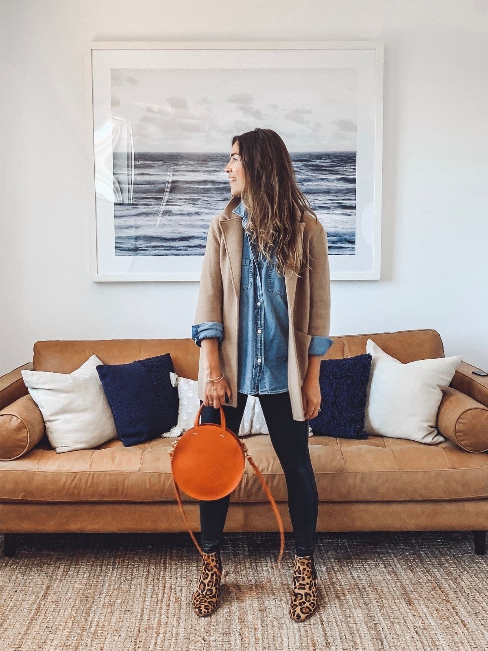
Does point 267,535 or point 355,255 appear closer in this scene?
point 267,535

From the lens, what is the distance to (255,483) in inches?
77.8

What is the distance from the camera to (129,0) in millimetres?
2682

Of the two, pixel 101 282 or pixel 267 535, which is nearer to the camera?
pixel 267 535

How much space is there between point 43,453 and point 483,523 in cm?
161

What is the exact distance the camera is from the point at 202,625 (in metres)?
1.67

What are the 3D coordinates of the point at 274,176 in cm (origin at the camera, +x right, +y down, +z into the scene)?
(9, -43, 163)

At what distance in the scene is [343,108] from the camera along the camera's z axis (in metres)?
2.74

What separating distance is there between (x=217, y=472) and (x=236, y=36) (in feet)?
6.86

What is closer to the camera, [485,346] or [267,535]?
[267,535]

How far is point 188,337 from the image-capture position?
2.77 meters

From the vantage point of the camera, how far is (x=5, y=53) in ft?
8.88

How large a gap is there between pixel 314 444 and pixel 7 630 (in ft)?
3.84

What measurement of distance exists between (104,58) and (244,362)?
1.82m

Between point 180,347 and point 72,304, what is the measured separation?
25.9 inches

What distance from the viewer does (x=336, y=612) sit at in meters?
1.73

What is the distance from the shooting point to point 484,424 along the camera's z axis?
2.03 meters

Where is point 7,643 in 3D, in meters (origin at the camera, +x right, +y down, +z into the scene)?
(-0.67, 0.89, 1.59)

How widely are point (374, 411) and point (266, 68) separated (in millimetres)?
1676

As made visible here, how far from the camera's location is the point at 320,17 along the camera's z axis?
2.71 m

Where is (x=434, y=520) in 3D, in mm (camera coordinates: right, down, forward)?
(673, 689, 2006)
